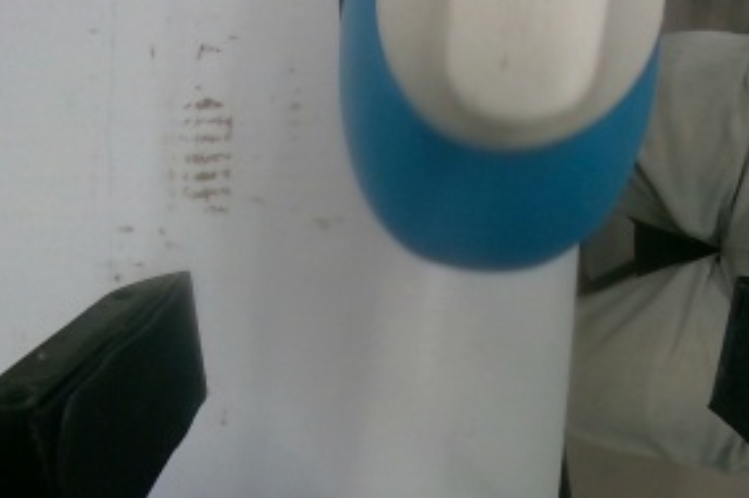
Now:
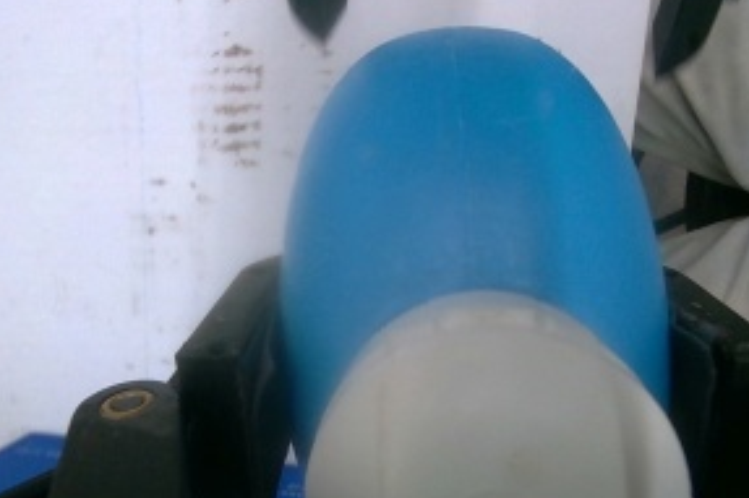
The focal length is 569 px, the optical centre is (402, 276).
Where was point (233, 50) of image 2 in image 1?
[204, 103]
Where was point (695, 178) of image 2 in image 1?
[642, 230]
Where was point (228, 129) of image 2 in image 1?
[198, 177]
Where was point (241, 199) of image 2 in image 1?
[210, 245]
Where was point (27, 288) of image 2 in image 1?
out of view
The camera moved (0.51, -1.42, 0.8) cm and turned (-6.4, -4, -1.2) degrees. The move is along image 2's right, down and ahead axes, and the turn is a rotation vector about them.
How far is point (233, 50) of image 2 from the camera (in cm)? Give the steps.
In image 1: (204, 103)
Lens distortion: small
Corrected for the turn = (204, 103) rotated by (6.4, 4, 1.2) degrees = (245, 32)
Parallax in y = 32 − 50 = -18 px
Pixels from centre = 32 − 276 = -244 px
Depth = (focal length × move down − pixels from centre × move ahead) / parallax = (569 × (-1.42) − (-244) × 0.8) / (-18) = (-807.98 − (-195.2)) / (-18) = -612.78 / (-18) = 34.0 cm
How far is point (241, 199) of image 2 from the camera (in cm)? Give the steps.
In image 1: (210, 245)
Lens distortion: small
Corrected for the turn = (210, 245) rotated by (6.4, 4, 1.2) degrees = (253, 178)
Parallax in y = 178 − 199 = -21 px
Pixels from centre = 178 − 276 = -98 px
Depth = (focal length × move down − pixels from centre × move ahead) / parallax = (569 × (-1.42) − (-98) × 0.8) / (-21) = (-807.98 − (-78.4)) / (-21) = -729.58 / (-21) = 34.7 cm
